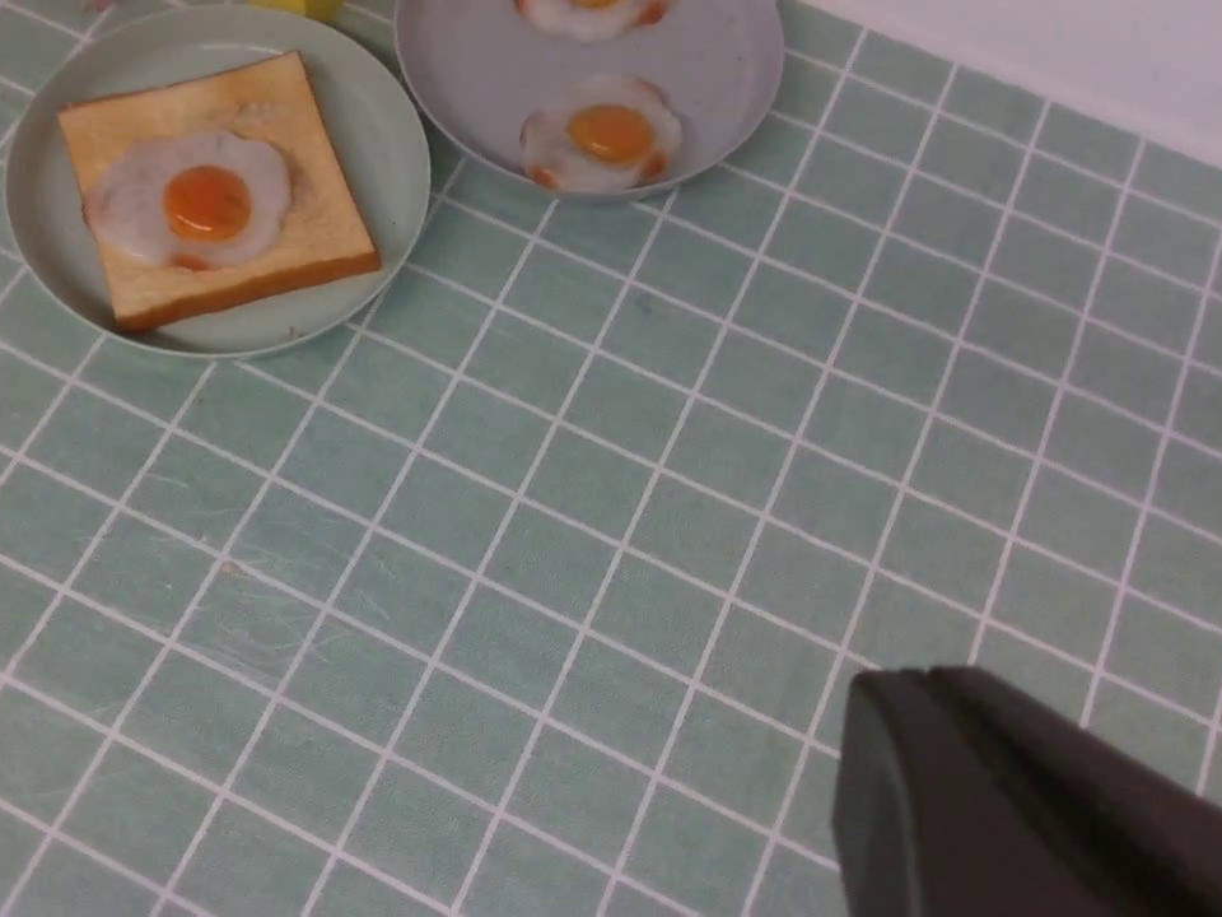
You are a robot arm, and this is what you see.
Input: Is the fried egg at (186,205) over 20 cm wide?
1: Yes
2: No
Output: 2
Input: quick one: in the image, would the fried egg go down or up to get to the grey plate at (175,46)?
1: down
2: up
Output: 2
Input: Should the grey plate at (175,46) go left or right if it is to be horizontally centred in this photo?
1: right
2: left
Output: 1
